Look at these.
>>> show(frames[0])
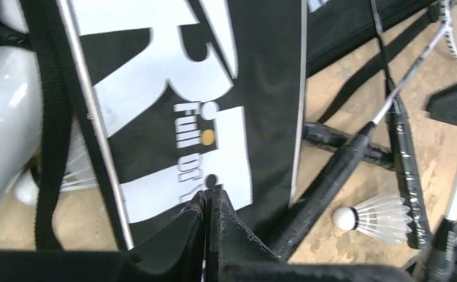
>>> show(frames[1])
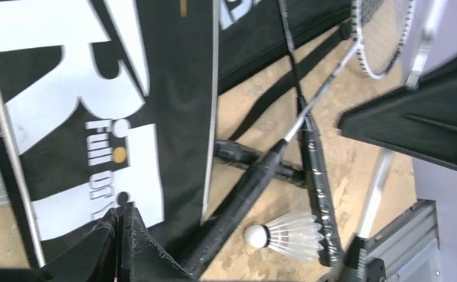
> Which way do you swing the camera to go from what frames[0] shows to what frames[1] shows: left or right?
right
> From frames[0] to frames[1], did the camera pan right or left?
right
